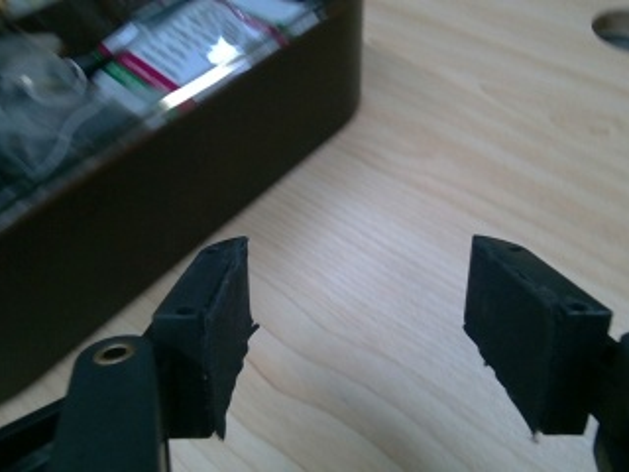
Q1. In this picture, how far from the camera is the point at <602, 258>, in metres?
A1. 0.169

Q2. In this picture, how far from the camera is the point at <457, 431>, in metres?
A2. 0.137

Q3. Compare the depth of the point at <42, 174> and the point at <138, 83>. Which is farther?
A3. point at <138, 83>

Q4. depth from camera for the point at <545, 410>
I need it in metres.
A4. 0.072

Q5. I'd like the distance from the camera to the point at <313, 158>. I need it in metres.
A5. 0.209

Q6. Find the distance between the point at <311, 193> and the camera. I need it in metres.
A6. 0.197

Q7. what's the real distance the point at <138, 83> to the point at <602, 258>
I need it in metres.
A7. 0.200

